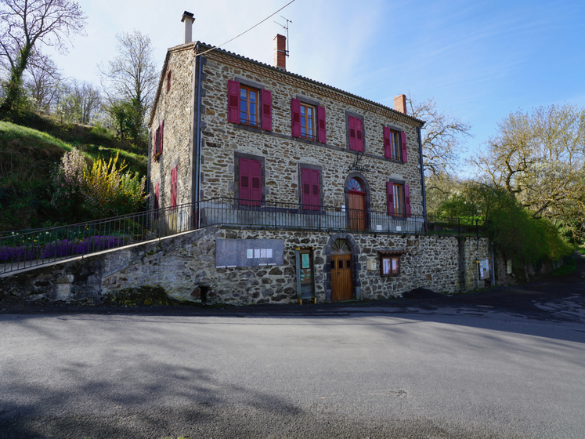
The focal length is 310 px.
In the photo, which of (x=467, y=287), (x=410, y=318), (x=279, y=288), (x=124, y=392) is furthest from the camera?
(x=467, y=287)

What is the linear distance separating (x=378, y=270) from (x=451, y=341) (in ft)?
21.4

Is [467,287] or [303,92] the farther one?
[467,287]

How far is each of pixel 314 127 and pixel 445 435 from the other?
39.8ft

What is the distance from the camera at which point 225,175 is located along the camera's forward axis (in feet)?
35.5

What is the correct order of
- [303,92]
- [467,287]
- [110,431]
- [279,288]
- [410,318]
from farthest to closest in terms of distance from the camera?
[467,287] > [303,92] > [279,288] > [410,318] > [110,431]

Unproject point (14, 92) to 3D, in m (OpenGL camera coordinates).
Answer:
(-16.57, 7.59, -18.51)

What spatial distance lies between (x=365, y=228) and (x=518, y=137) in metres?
16.9

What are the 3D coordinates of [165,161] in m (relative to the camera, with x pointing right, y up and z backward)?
(-5.70, 2.59, -13.98)

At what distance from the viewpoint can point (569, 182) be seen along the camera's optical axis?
21037mm

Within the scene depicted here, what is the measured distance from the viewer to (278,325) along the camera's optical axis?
6777 millimetres

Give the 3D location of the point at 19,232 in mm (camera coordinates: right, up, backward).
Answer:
(-9208, -433, -10466)

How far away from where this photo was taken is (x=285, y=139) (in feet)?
40.3

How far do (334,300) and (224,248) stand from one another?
15.0ft

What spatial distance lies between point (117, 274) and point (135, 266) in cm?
43

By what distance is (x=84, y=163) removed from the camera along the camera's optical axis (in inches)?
551

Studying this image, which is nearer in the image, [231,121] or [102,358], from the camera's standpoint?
[102,358]

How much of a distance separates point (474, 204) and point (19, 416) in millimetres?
20213

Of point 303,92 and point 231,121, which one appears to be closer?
point 231,121

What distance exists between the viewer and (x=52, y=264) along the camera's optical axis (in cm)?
709

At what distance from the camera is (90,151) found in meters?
18.7

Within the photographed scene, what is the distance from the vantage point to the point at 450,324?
7554mm

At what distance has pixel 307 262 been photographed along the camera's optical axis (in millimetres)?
10525
